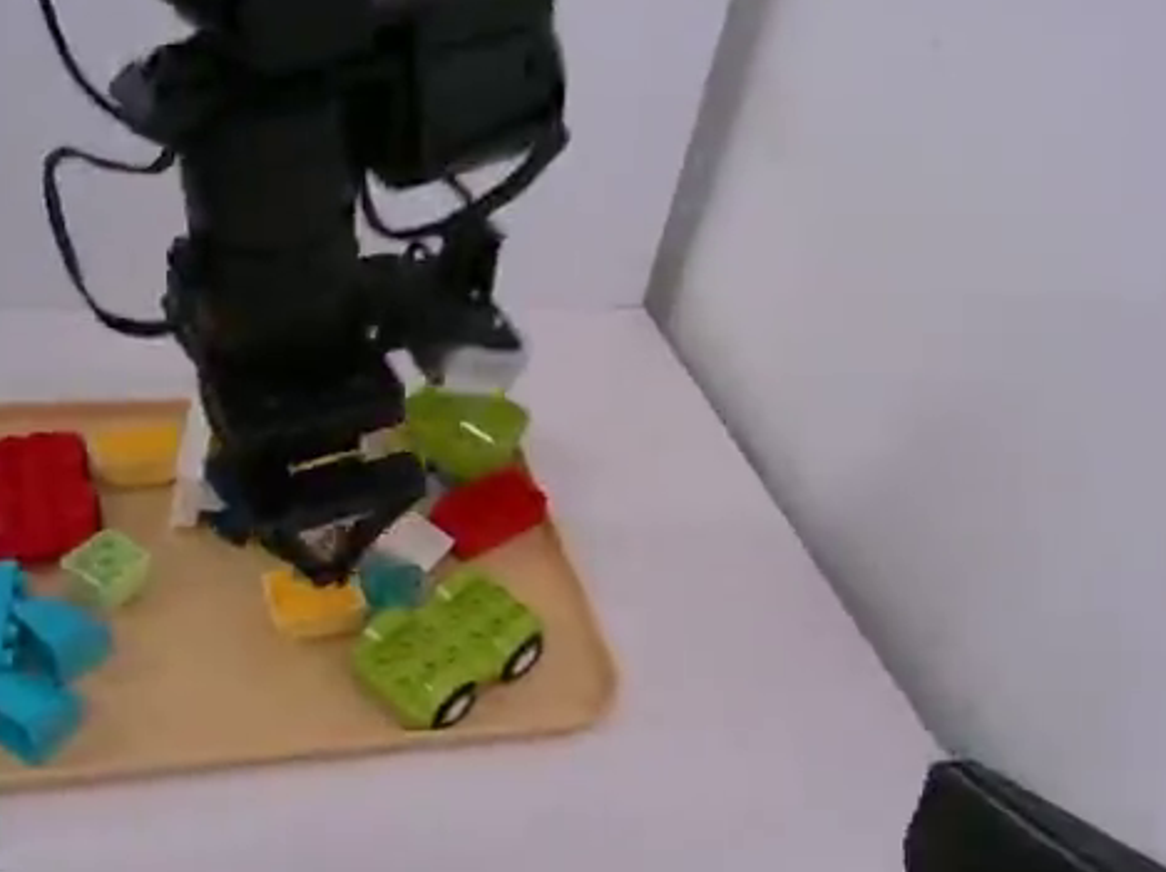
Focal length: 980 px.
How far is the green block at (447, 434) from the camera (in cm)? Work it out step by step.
Physical span ≈ 6.8 cm
Edges: (408, 430), (519, 443)
Span in the image = √((519 - 408)² + (443 - 430)²) = 112 px
Distance from the camera = focal length · physical span / span in the image = 980 · 6.8 / 112 = 59.5 cm
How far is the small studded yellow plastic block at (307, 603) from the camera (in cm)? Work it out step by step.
Physical span ≈ 4.9 cm
Edges: (267, 603), (364, 603)
Span in the image = 364 - 267 = 97 px
Distance from the camera = focal length · physical span / span in the image = 980 · 4.9 / 97 = 49.5 cm
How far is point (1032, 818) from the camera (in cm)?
7.7
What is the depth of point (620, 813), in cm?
45.4
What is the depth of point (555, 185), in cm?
74.3
